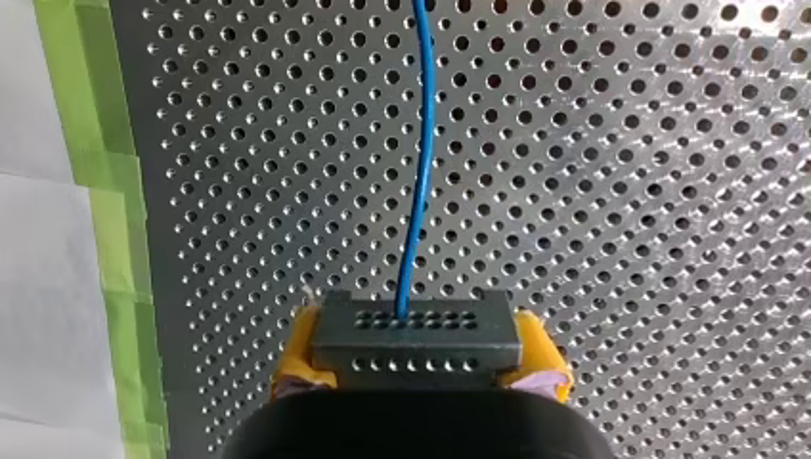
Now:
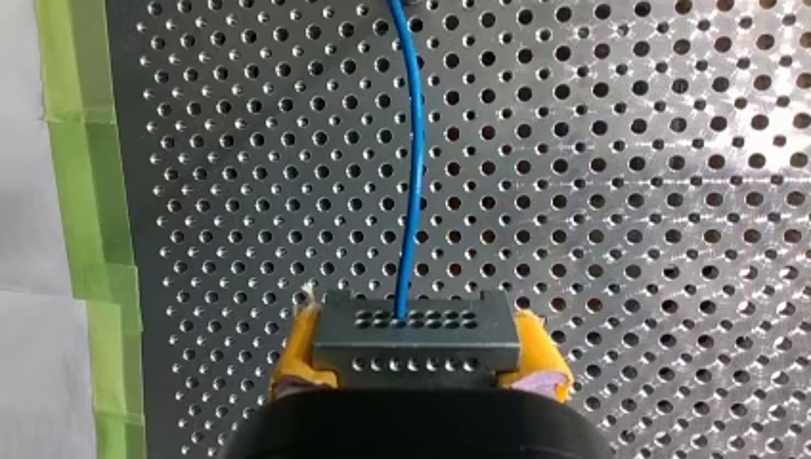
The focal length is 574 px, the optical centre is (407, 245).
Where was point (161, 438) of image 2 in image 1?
[169, 316]
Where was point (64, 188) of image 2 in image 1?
[56, 74]
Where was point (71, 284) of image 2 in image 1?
[71, 171]
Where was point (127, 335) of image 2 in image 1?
[131, 223]
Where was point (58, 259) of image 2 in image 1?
[55, 145]
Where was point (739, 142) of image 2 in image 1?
[734, 74]
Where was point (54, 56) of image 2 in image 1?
out of view
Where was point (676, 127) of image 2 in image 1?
[677, 54]
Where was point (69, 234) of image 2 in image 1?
[66, 121]
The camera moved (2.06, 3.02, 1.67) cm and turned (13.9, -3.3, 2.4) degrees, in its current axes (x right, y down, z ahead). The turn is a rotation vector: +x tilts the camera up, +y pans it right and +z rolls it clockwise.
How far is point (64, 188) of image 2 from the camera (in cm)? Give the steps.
In image 1: (56, 74)
Lens distortion: small
Without the rotation = (56, 74) rotated by (-13.9, 3.3, -2.4) degrees = (108, 234)
Shift in y = 234 - 188 = 46 px
Pixels from centre = 234 - 245 = -11 px
Depth = (focal length * move down - pixels from centre * move ahead) / shift = (574 * 3.02 - (-11) * 1.67) / 46 = (1733.48 - (-18.37)) / 46 = 1751.85 / 46 = 38.1 cm
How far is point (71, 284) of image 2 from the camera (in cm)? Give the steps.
In image 1: (71, 171)
Lens distortion: small
Without the rotation = (71, 171) rotated by (-13.9, 3.3, -2.4) degrees = (114, 324)
Shift in x = 114 - 71 = 43 px
Pixels from centre = 114 - 407 = -293 px
Depth = (focal length * move right - pixels from centre * move ahead) / shift = (574 * 2.06 - (-293) * 1.67) / 43 = (1182.44 - (-489.31)) / 43 = 1671.75 / 43 = 38.9 cm
